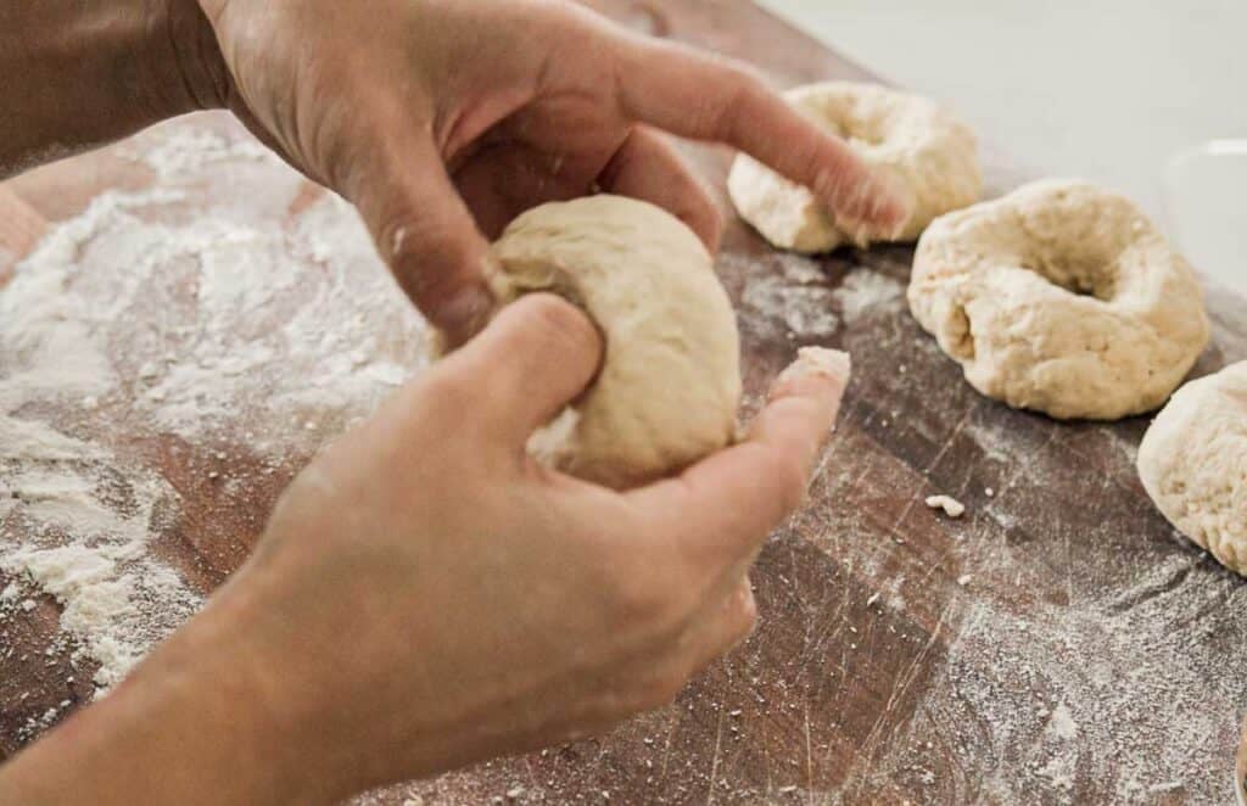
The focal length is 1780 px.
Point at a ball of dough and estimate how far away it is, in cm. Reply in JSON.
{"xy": [1061, 302], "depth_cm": 53.5}
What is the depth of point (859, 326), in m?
0.568
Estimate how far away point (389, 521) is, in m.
0.329
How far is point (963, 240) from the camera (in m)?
0.560
